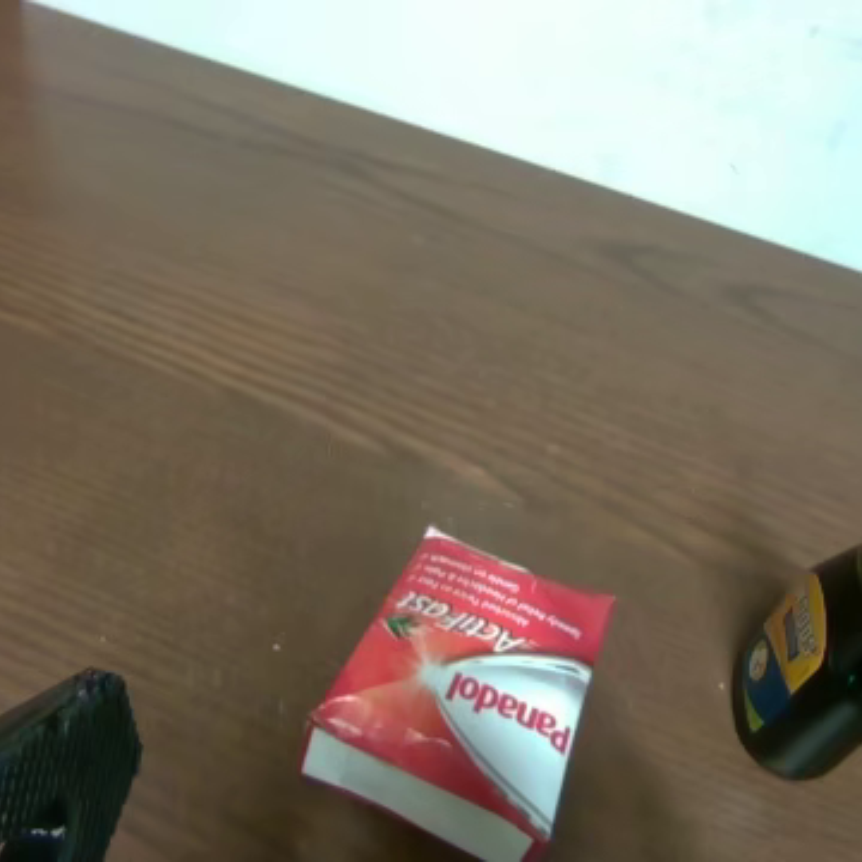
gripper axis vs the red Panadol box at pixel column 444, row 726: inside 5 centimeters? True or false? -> false
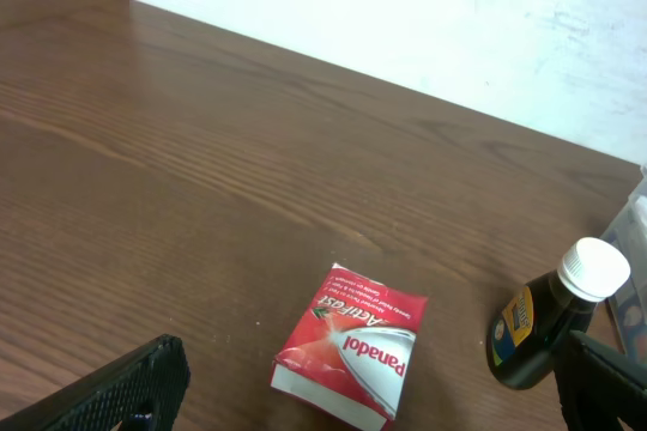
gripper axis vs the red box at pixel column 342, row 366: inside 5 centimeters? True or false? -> false
